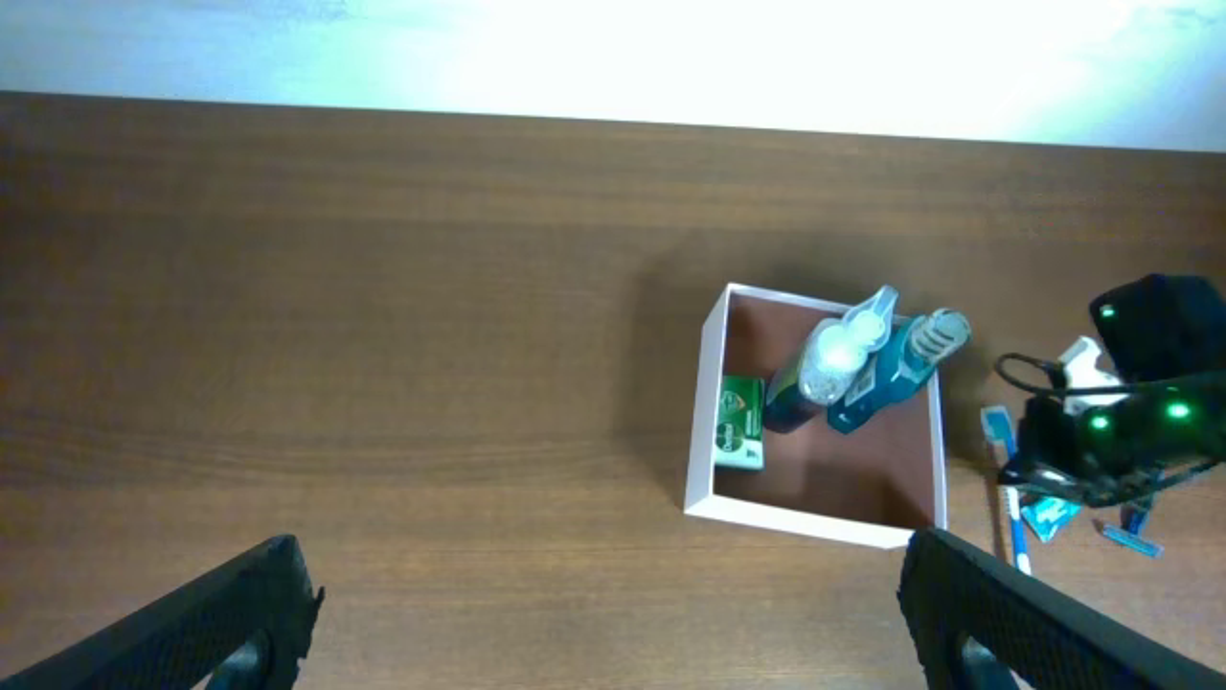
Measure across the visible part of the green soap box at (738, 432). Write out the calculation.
Real span ≈ 8.3 cm
Edges: (738, 378), (738, 468)
Apparent span = 468 - 378 = 90 px
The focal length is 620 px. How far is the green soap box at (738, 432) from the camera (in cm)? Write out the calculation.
Depth = focal length * real span / apparent span = 620 * 8.3 / 90 = 57.2 cm
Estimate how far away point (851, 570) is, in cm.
55.4
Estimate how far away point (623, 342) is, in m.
0.619
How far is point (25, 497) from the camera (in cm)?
50.4
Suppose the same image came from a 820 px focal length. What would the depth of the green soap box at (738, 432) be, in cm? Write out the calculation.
Depth = focal length * real span / apparent span = 820 * 8.3 / 90 = 75.6 cm
